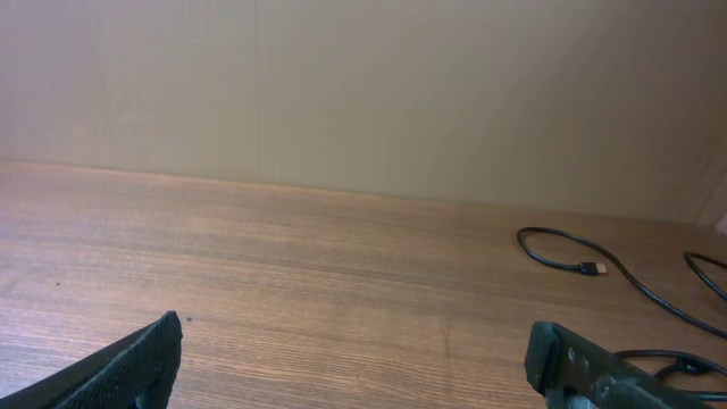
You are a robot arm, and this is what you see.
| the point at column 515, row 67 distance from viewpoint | 54 centimetres |
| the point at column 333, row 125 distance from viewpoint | 60 centimetres |
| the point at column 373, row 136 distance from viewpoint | 60 centimetres |
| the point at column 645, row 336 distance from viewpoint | 36 centimetres |
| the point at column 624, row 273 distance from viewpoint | 46 centimetres |
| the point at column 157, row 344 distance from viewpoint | 8 centimetres |
